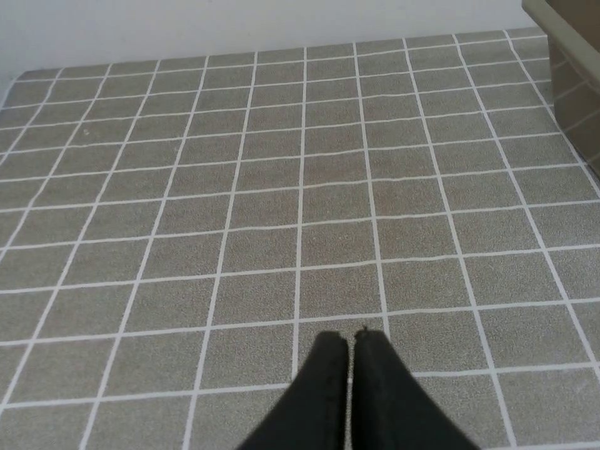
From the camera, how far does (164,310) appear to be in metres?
0.321

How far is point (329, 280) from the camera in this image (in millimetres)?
325

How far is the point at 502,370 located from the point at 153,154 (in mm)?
302

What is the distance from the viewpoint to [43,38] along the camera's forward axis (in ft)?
1.854

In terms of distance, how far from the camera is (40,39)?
56.5 cm

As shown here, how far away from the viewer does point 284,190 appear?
0.394m

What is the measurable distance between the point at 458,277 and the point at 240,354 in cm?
12.8

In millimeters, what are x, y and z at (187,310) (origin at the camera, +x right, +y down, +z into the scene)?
(-62, 48, 320)

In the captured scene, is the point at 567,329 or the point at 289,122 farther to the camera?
the point at 289,122

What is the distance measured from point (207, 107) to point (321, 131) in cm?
10.9

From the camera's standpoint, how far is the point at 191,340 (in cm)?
30.4

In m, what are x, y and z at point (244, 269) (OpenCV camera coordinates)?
(-0.033, 0.027, 0.339)

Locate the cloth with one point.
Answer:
(185, 250)

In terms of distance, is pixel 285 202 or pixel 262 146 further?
pixel 262 146

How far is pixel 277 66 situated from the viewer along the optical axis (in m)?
0.538

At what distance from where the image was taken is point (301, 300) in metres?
0.316

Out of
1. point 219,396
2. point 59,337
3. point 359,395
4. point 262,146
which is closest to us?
point 359,395

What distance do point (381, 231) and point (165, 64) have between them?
12.66 inches
